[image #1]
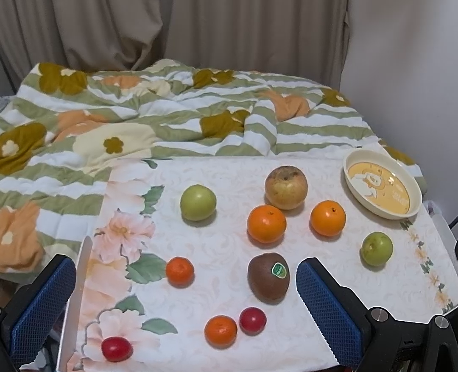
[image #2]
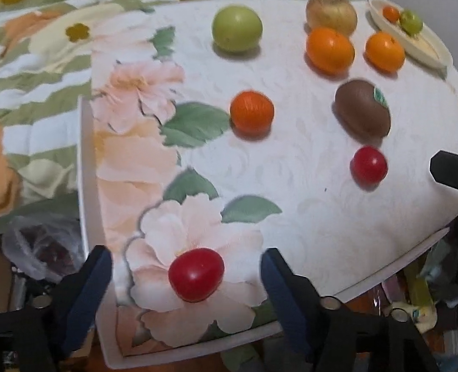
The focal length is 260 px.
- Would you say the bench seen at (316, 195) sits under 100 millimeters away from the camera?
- no
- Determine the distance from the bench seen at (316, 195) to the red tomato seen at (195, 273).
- 112 millimeters
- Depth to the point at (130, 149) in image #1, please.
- 791 millimeters
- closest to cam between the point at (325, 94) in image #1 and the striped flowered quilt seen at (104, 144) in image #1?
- the striped flowered quilt seen at (104, 144) in image #1
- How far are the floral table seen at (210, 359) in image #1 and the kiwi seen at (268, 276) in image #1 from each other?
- 122 millimeters
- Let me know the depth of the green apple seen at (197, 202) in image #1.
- 373 millimeters
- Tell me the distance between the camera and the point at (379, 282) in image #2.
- 153 millimeters
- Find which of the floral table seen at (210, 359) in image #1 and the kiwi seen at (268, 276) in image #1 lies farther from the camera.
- the kiwi
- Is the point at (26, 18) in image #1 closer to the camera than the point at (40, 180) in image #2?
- no
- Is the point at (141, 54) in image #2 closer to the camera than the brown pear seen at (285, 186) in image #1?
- yes
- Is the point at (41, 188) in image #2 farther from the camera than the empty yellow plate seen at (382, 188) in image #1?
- no
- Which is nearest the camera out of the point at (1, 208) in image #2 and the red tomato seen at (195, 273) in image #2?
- the red tomato seen at (195, 273) in image #2
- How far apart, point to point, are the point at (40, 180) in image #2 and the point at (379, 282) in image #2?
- 540 millimeters
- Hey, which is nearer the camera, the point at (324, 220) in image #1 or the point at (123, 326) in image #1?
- the point at (123, 326) in image #1
